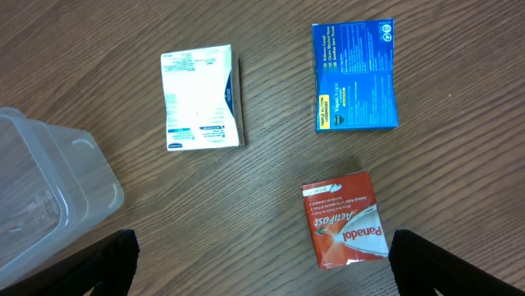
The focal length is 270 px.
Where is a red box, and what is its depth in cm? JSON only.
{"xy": [349, 239], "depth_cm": 26.7}
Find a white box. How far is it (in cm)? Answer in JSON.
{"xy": [201, 69], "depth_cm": 28.7}
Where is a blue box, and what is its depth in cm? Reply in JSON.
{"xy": [353, 44], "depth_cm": 27.3}
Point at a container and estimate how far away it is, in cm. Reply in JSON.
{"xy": [61, 190], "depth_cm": 23.4}
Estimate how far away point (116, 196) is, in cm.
31.9
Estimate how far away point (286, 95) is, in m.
0.312
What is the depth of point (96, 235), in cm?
34.0
